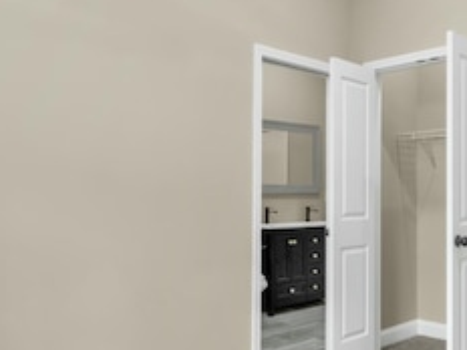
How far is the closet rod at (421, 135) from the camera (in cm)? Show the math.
Edge pixels: (397, 138), (446, 133)
Real size ≈ 40.1 cm
Size in the image = √((446 − 397)² + (138 − 133)²) = 49 px
Focal length ≈ 590 px
Depth = focal length × real size ÷ size in the image = 590 × 40.1 ÷ 49 = 482.8 cm
